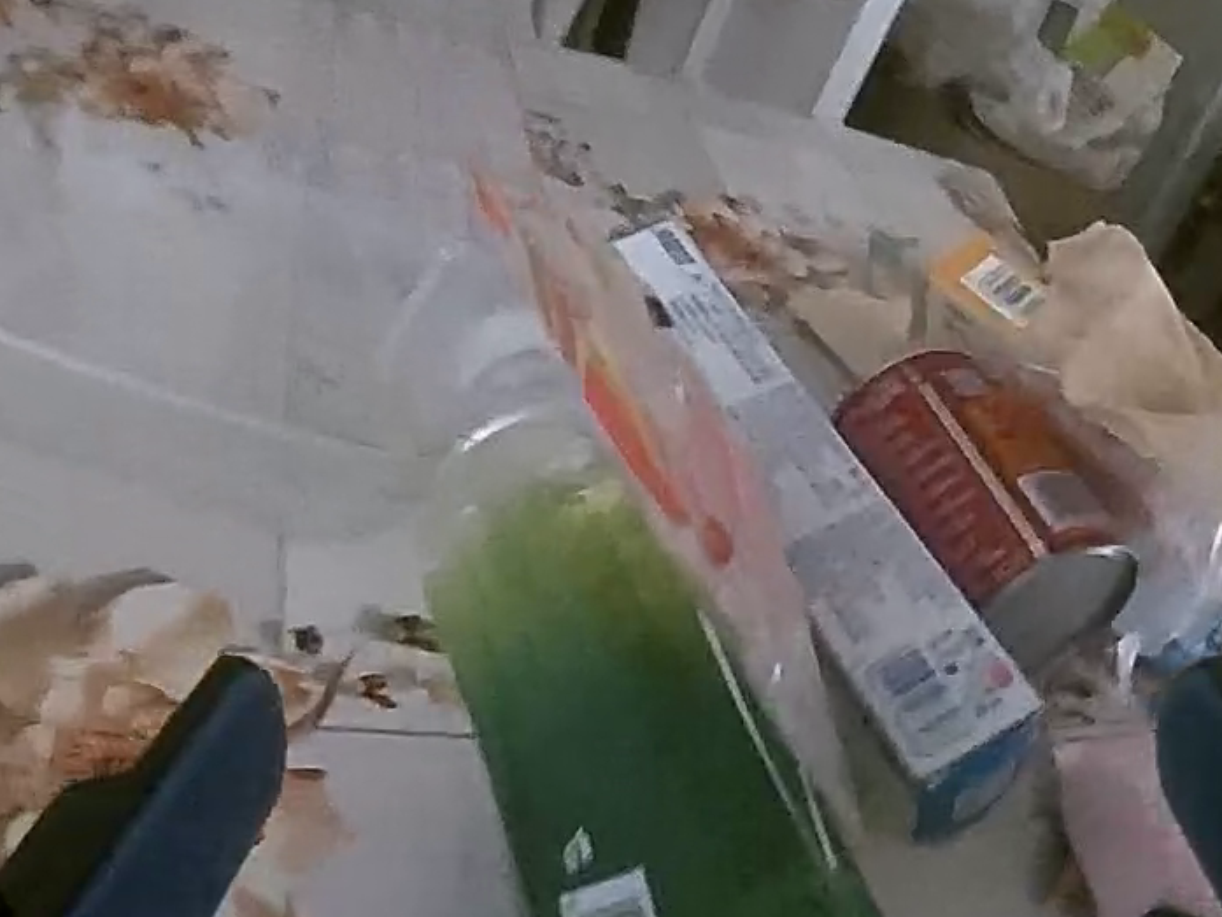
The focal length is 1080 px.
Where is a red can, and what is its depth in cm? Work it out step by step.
Pixel: (966, 451)
Edges: (898, 362), (1101, 625)
Apparent size = sqrt((1101 - 898)**2 + (625 - 362)**2) = 332 px
True size ~ 10.1 cm
Depth = focal length * true size / apparent size = 1080 * 10.1 / 332 = 32.9 cm
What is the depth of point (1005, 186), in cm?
160.6
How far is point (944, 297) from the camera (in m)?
0.381
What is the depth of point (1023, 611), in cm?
28.1
